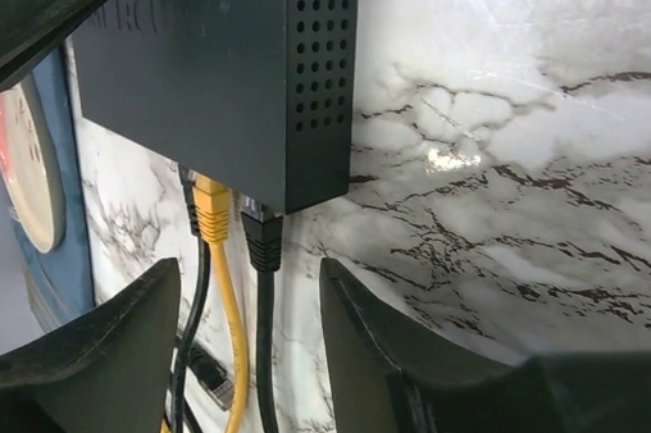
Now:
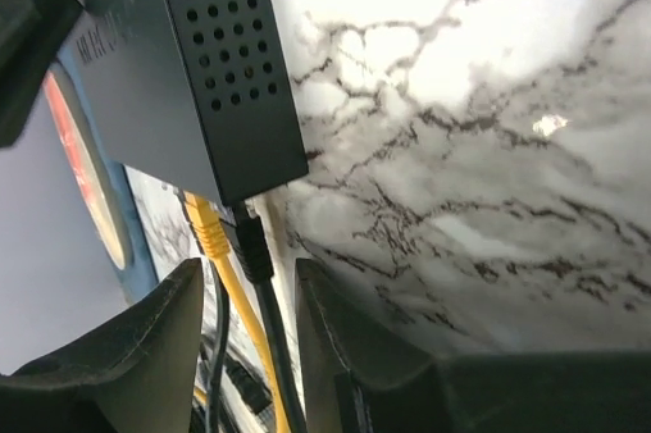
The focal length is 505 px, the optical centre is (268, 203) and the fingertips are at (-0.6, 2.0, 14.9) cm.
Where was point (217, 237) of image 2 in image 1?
[221, 224]
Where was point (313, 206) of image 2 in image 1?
[350, 222]
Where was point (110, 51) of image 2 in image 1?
[164, 34]
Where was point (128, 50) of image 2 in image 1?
[190, 45]
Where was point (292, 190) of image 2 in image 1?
[330, 204]
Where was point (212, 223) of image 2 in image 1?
[221, 211]
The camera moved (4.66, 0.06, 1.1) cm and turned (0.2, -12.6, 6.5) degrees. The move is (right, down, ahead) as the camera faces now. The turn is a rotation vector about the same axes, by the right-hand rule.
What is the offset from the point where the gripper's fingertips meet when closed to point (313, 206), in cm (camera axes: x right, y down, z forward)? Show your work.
Match in image 1: (350, 222)
Lens distortion: small
Corrected for the turn = (350, 222) rotated by (-0.2, 12.6, -6.5) degrees = (472, 208)
Parallax in x = 472 - 313 = 159 px
Pixels from centre = 472 - 268 = 204 px
Depth = (focal length × move right - pixels from centre × move ahead) / parallax = (505 × 4.66 - 204 × 1.1) / 159 = (2353.3 - 224.4) / 159 = 2128.9 / 159 = 13.4 cm
Right of the camera = (x - centre x) × depth / focal length = (313 - 268) × 13.4 / 505 = 1.2 cm
Down from the camera = (y - centre y) × depth / focal length = (206 - 203) × 13.4 / 505 = 0.1 cm
From the fingertips = (right, down, depth) - fingertips = (1.2, 0.1, 13.4) - (-0.6, 2.0, 14.9) = (1.8, -1.9, -1.5) cm
Would the fingertips close on that exact spot? no
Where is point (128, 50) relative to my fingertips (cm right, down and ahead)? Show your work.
Match in image 1: (190, 45)
Lens distortion: small
Corrected for the turn = (190, 45) rotated by (-0.2, 12.6, -6.5) degrees = (284, 52)
Parallax in x = 284 - 128 = 156 px
Pixels from centre = 284 - 268 = 16 px
Depth = (focal length × move right - pixels from centre × move ahead) / parallax = (505 × 4.66 - 16 × 1.1) / 156 = (2353.3 - 17.6) / 156 = 2335.7 / 156 = 15.0 cm
Right of the camera = (x - centre x) × depth / focal length = (128 - 268) × 15.0 / 505 = -4.2 cm
Down from the camera = (y - centre y) × depth / focal length = (50 - 203) × 15.0 / 505 = -4.5 cm
From the fingertips = (right, down, depth) - fingertips = (-4.2, -4.5, 15.0) - (-0.6, 2.0, 14.9) = (-3.6, -6.5, 0.1) cm
Would the fingertips close on that exact spot? no
